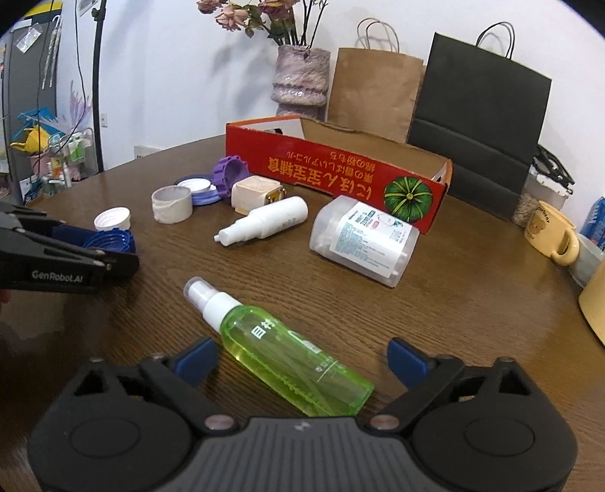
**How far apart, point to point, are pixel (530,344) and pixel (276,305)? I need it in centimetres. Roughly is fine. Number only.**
24

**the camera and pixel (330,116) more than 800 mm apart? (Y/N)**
N

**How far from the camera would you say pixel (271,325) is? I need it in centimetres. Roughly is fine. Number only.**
15

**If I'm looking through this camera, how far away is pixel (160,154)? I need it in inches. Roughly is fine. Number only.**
19

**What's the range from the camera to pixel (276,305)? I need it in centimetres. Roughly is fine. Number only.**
20

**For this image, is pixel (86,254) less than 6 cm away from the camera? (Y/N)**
N

